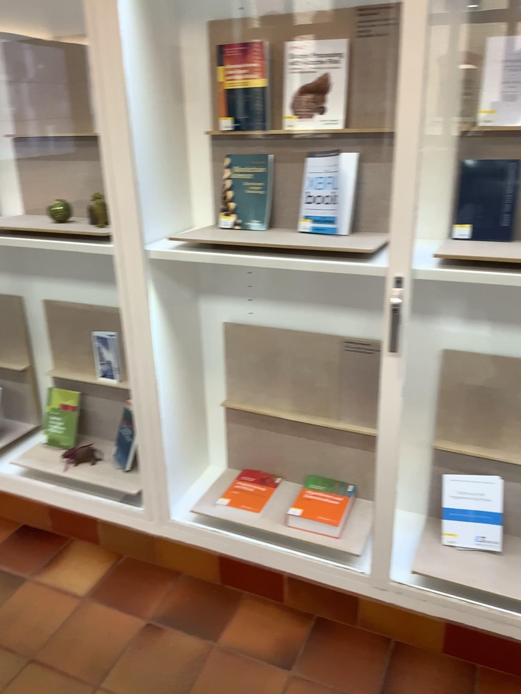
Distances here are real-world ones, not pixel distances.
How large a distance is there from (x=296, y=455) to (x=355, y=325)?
0.56m

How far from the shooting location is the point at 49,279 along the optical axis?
233 centimetres

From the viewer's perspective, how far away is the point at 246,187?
1.80 m

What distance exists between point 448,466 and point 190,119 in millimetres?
1415

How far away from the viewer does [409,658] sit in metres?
1.70

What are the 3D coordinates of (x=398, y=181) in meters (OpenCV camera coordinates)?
(0.34, -0.39, 1.42)

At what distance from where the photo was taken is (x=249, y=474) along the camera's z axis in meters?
2.20

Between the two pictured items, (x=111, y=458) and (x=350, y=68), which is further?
(x=111, y=458)

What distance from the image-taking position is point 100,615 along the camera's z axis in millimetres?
1867

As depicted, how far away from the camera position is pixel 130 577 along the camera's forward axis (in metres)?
2.02

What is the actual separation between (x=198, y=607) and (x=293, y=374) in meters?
0.83

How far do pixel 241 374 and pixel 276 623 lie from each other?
2.72 feet

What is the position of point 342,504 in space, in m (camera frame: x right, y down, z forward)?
(0.27, 0.54, 1.88)

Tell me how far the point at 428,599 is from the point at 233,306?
3.65 ft

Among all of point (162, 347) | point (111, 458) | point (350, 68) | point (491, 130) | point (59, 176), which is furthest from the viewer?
point (111, 458)

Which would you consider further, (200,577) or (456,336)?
(200,577)

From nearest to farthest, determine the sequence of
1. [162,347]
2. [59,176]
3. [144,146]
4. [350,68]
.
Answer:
[350,68] < [144,146] < [162,347] < [59,176]

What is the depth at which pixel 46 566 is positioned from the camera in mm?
2076

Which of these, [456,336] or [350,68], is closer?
[350,68]

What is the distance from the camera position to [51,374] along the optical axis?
245 cm

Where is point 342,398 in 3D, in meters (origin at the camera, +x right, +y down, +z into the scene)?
(0.28, 0.20, 1.96)

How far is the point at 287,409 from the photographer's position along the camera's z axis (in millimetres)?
2061

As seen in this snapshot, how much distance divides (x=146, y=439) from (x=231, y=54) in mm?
1244
